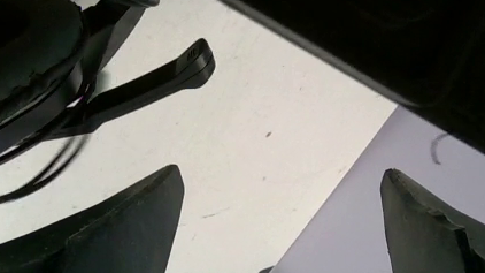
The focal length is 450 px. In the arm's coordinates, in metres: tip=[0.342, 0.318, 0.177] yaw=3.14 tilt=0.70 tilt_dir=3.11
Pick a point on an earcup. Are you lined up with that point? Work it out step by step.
Earcup: at (5, 46)
Where the gripper would land if it went straight down: (124, 9)
Gap right in the image ≈ -0.050 m
Gap up in the image ≈ 0.013 m (measured parallel to the ground, though from here the point appears below the landing spot)
Image right, in the arm's axes = (cos(yaw), sin(yaw)) = (cos(3.14), sin(3.14)) = (-1.000, 0.002)
Image up, in the arm's axes = (-sin(yaw), cos(yaw)) = (-0.002, -1.000)
Move = gap right × image right + gap up × image up = -0.050 × (-1.000, 0.002) + 0.013 × (-0.002, -1.000) = (0.050, -0.013) m
Target = tip + move = (0.342, 0.318) + (0.050, -0.013) = (0.392, 0.305) m
Length of the move = √(0.050² + (-0.013)²) = 0.052 m
Lined up (within 0.02 m)? 0.052 ≥ 0.02, so no
